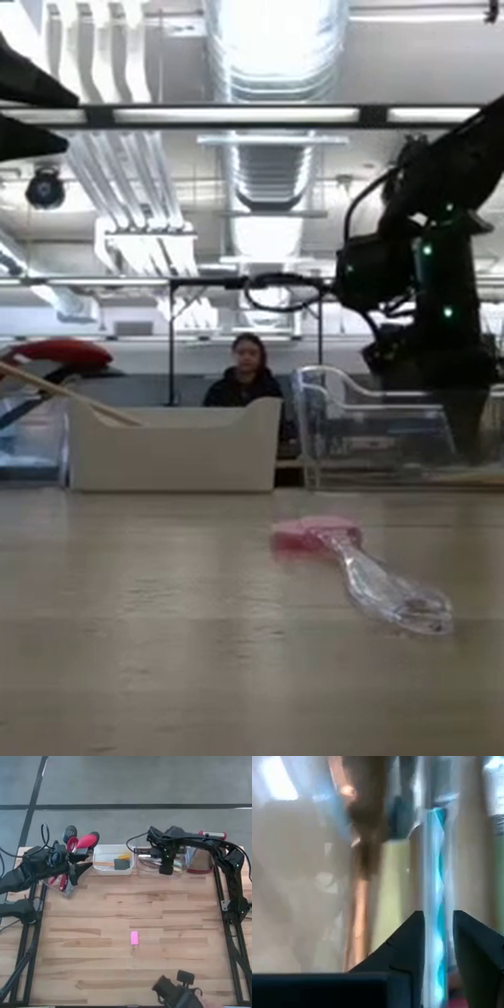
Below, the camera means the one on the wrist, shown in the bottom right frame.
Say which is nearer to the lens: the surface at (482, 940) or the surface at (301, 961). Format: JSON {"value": "surface at (482, 940)"}
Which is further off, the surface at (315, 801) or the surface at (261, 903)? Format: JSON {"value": "surface at (261, 903)"}
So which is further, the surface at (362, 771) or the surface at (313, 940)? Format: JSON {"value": "surface at (313, 940)"}
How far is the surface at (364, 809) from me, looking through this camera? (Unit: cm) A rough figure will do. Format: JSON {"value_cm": 11}
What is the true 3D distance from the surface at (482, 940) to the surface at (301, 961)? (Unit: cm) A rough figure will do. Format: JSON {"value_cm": 11}
